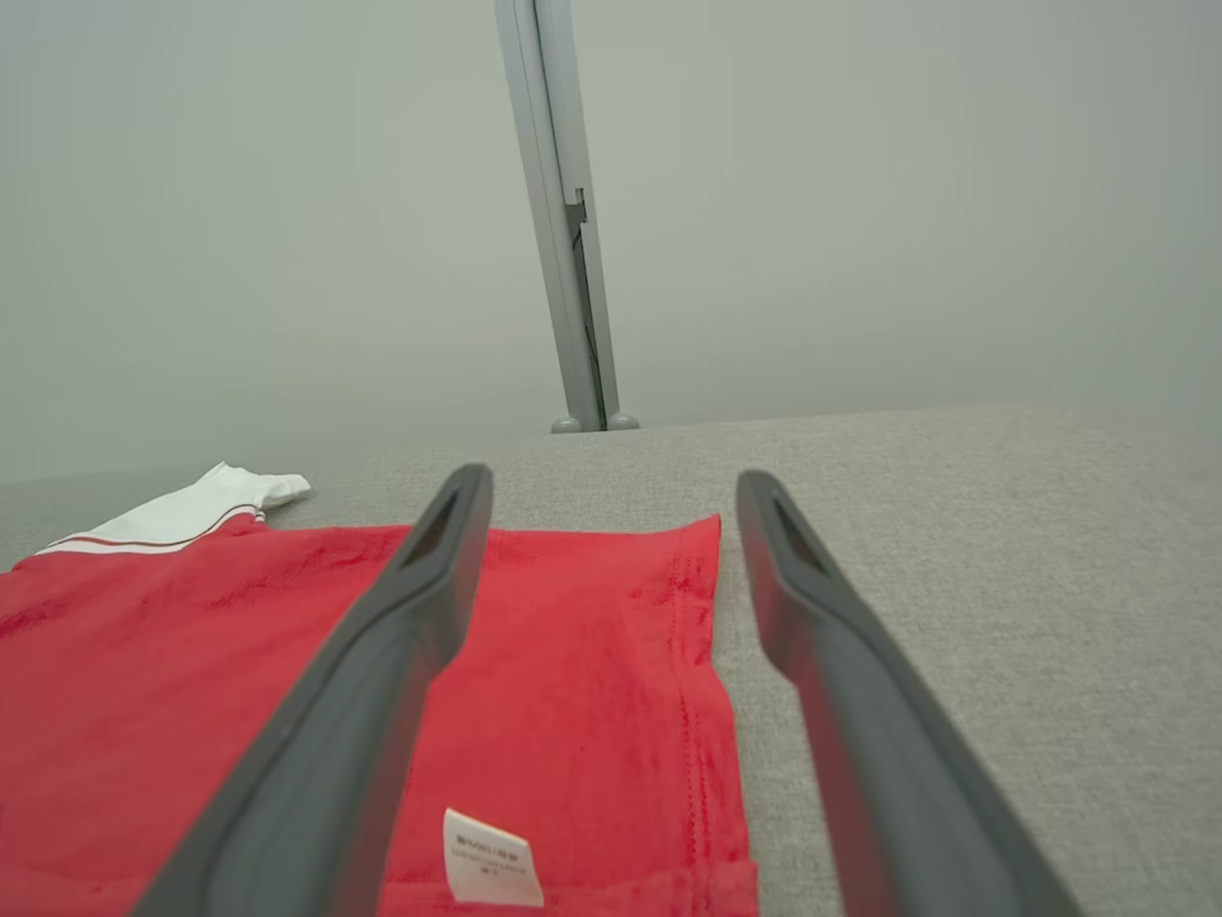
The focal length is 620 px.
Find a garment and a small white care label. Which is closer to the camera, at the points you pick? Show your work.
Garment: at (91, 676), depth ≈ 26.9 cm
Small white care label: at (486, 855), depth ≈ 16.2 cm
Depths: 16.2 < 26.9
Closer to the camera: small white care label
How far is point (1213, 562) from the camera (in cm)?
26.4
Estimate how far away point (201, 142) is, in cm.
65.3
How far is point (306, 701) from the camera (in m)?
0.064
